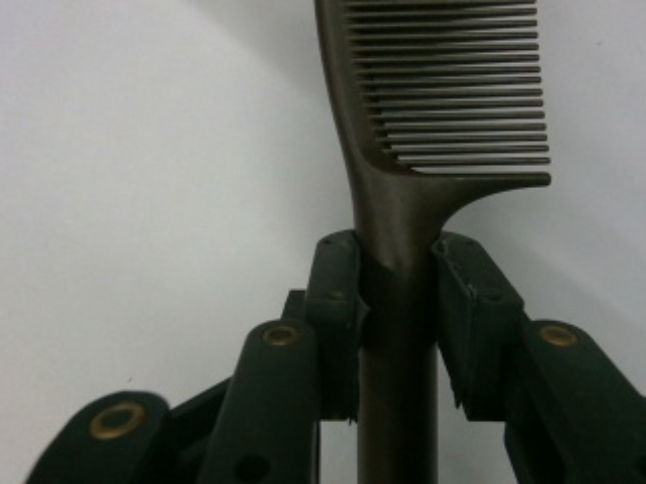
Query: Length of the straight line joining the spot at 231,271 and the comb near 406,202, in inches? A rough figure will do.
Result: 3 in
Query: Estimate how far from the lens the comb near 406,202 is. (Unit: inches) A rough figure will do.
Result: 3 in
Query: How far is the spot at 150,253 from me, looking through this camera, in inches? A rough figure will do.
Result: 6 in
Query: camera to the spot at 618,313 distance pls
(Unit: inches) A rough figure will do.
Result: 5 in
Query: Tell me the distance from the viewpoint to the spot at 204,27. (Unit: inches) A rough figure will do.
Result: 7 in
Query: What's the distance between the spot at 533,357 and the spot at 204,27, in inches? A rough figure will do.
Result: 6 in
